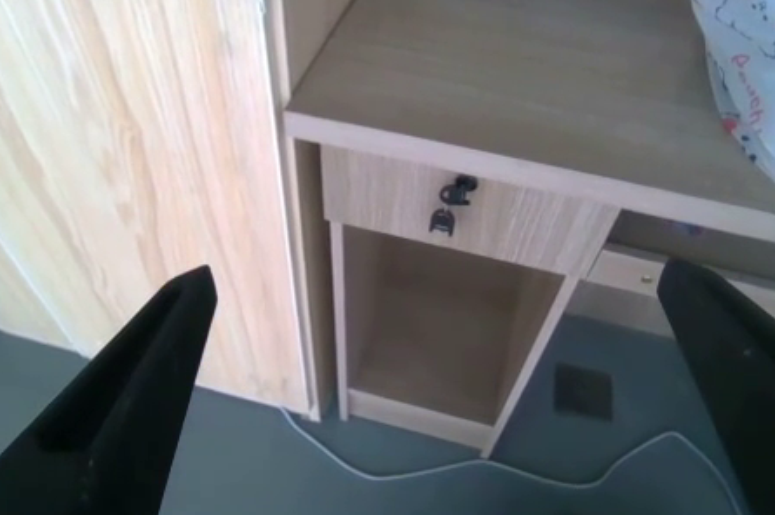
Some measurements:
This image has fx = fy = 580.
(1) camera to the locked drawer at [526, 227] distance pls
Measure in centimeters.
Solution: 55.2 centimeters.
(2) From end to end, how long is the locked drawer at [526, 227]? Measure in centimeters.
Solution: 27.4 centimeters.
